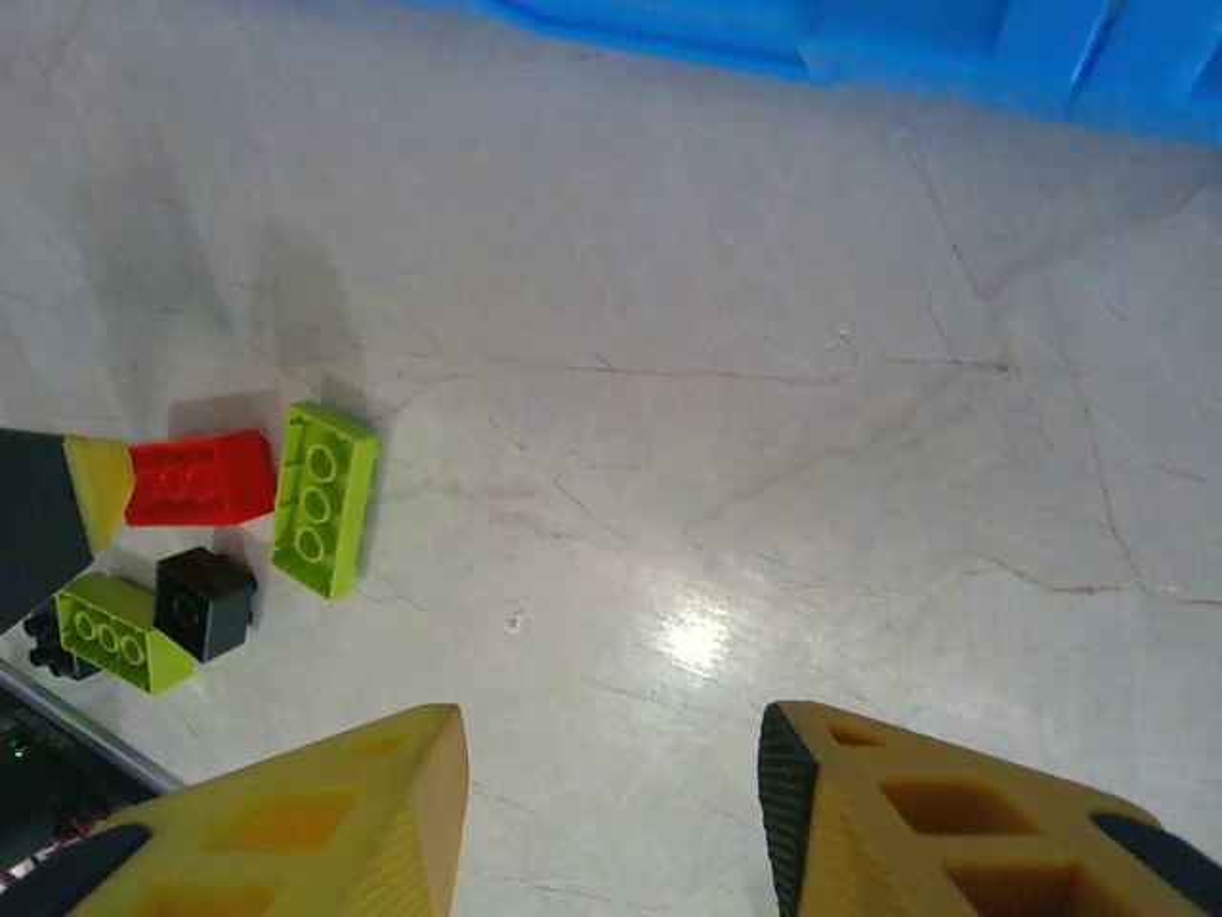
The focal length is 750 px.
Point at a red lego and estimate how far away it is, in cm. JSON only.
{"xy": [201, 478], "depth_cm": 26.6}
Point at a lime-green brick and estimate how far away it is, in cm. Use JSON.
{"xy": [329, 459], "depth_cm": 25.4}
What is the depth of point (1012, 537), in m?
0.172
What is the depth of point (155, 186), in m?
0.274
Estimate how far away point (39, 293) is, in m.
0.322
